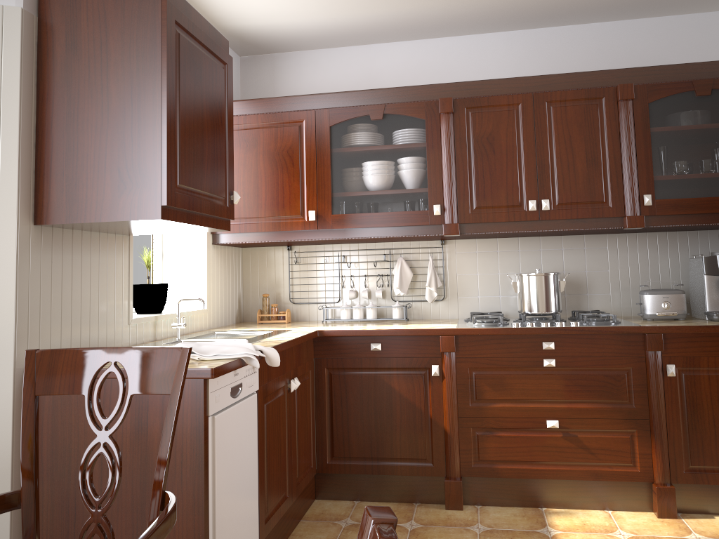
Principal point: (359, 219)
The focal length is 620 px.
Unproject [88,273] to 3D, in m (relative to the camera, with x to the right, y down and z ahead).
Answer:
(-0.98, 0.19, 2.24)

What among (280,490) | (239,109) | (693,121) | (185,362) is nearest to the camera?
(185,362)

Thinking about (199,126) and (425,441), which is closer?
(199,126)

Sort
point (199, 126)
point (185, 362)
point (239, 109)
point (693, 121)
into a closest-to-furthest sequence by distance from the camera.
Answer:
point (185, 362)
point (199, 126)
point (693, 121)
point (239, 109)

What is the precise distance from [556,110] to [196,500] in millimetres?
2323

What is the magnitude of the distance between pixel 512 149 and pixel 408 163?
20.3 inches

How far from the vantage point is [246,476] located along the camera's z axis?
2063 millimetres

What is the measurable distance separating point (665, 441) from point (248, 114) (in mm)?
2543

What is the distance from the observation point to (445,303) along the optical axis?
11.5 feet

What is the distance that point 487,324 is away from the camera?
295cm

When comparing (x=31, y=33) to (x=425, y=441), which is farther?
(x=425, y=441)

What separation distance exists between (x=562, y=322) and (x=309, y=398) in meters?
1.22

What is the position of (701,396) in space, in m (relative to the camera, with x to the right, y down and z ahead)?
(1.49, 0.77, 2.70)

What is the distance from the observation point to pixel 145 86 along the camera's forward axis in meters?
1.94

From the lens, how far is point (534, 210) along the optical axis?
2994 mm

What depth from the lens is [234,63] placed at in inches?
148

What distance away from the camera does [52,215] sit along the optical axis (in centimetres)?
196

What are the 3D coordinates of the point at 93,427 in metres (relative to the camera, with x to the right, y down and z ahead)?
(-0.51, 0.40, 1.18)

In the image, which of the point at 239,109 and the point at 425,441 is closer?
the point at 425,441

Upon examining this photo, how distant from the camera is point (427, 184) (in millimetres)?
3116

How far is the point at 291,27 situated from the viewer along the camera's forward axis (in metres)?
3.42

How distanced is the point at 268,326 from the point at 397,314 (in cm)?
71

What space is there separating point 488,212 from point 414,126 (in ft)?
1.87
